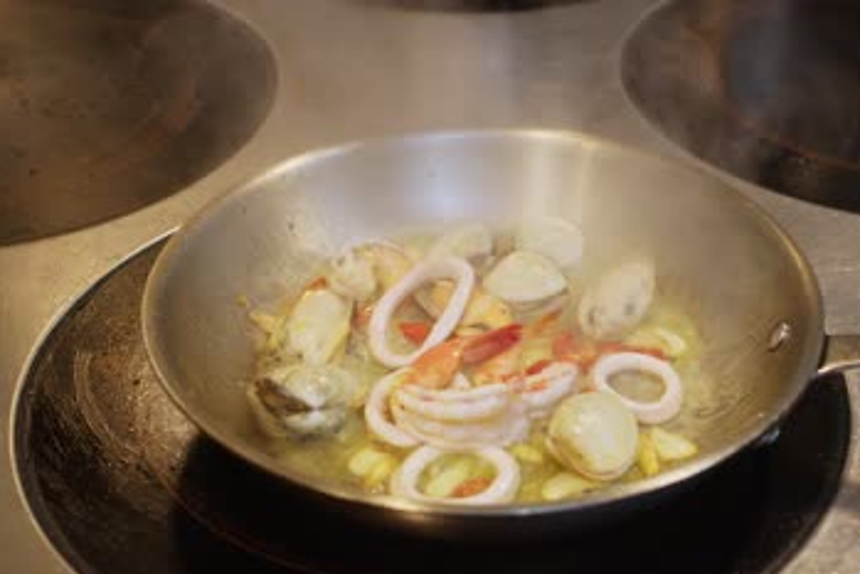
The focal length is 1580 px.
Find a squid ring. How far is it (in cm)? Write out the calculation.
Location: (481, 498)
Opposite edges: (393, 476), (518, 476)
Span in pixels = 518 - 393 = 125 px
Physical span ≈ 4.8 cm
Depth = focal length * physical span / span in pixels = 1580 * 4.8 / 125 = 60.7 cm
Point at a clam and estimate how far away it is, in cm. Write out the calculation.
Location: (304, 400)
Opposite edges: (252, 405), (361, 392)
Span in pixels = sqrt((361 - 252)^2 + (405 - 392)^2) = 110 px
Physical span ≈ 4.2 cm
Depth = focal length * physical span / span in pixels = 1580 * 4.2 / 110 = 60.3 cm
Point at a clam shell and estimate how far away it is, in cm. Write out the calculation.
Location: (592, 434)
Opposite edges: (553, 415), (634, 456)
Span in pixels = sqrt((634 - 553)^2 + (456 - 415)^2) = 91 px
Physical span ≈ 3.5 cm
Depth = focal length * physical span / span in pixels = 1580 * 3.5 / 91 = 60.8 cm
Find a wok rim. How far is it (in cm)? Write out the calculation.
Location: (516, 508)
Opposite edges: (141, 321), (821, 346)
Span in pixels = sqrt((821 - 141)^2 + (346 - 321)^2) = 680 px
Physical span ≈ 24.6 cm
Depth = focal length * physical span / span in pixels = 1580 * 24.6 / 680 = 57.2 cm
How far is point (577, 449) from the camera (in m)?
0.594
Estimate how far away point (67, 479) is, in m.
0.614
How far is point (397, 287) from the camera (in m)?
0.698
